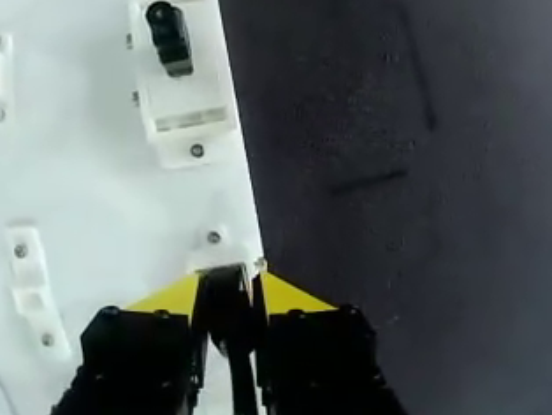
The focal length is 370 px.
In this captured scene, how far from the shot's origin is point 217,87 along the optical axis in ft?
0.361

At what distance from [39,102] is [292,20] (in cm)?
10.8

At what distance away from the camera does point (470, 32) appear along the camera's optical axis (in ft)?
0.501

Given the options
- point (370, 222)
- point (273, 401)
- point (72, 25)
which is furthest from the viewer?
point (370, 222)

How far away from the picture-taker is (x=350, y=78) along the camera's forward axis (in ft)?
0.478

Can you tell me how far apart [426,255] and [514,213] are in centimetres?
6.0

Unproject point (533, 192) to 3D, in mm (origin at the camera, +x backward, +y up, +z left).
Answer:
(-171, 2, -143)

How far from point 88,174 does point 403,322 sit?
15.1 centimetres

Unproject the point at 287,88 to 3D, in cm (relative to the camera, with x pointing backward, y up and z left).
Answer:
(-14.2, 4.7, -0.5)

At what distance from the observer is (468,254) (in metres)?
0.167

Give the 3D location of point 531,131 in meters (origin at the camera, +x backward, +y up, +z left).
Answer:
(-0.166, 0.035, -0.141)

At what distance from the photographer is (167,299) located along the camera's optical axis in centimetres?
9.0

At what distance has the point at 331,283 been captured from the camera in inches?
6.15

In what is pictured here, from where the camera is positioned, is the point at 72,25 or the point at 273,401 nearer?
the point at 273,401

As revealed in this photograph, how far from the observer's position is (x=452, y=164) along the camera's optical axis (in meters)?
0.159

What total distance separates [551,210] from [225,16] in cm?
20.5

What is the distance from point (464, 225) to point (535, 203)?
5.5 centimetres

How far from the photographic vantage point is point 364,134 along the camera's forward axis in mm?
150

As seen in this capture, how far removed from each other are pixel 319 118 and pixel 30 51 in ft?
0.397

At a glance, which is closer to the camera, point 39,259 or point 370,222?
point 39,259

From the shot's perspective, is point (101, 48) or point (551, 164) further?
point (551, 164)

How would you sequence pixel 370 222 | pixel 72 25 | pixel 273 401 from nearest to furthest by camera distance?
pixel 273 401, pixel 72 25, pixel 370 222

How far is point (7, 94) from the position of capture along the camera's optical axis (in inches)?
4.50
